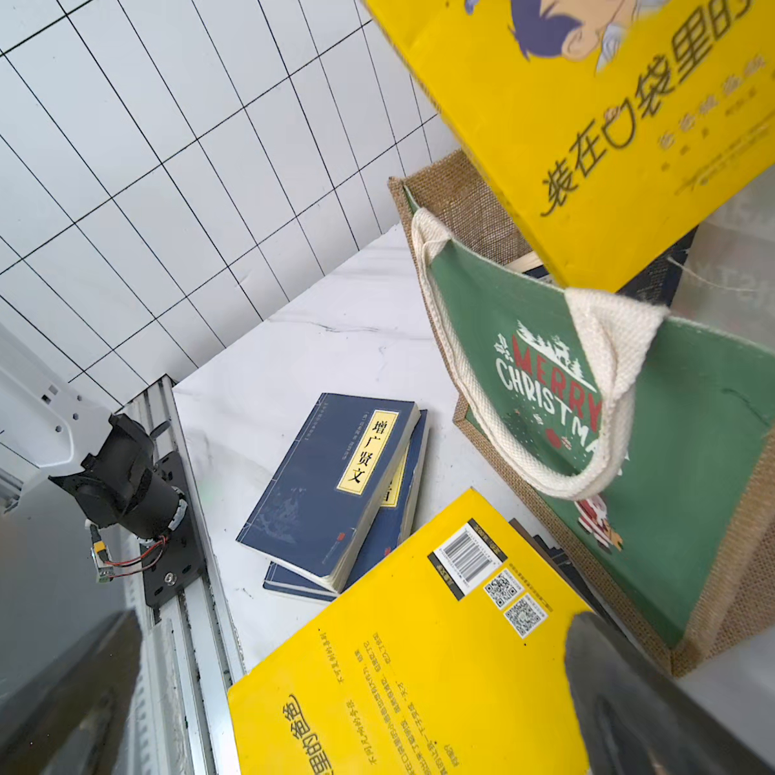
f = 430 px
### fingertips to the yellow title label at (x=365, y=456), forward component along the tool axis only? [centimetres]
About 29.4 centimetres.

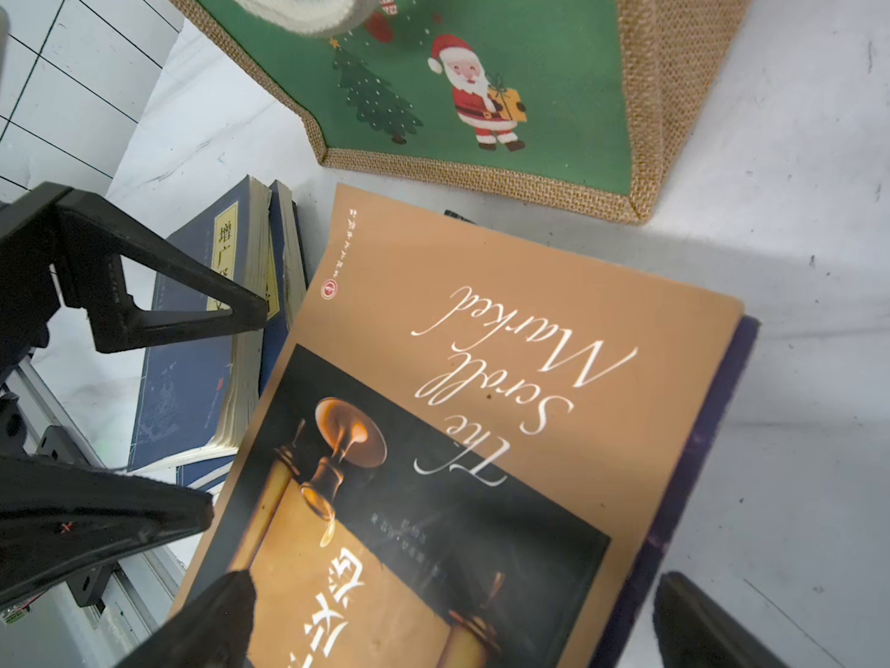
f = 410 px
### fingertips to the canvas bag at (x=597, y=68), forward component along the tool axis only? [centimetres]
About 11.7 centimetres.

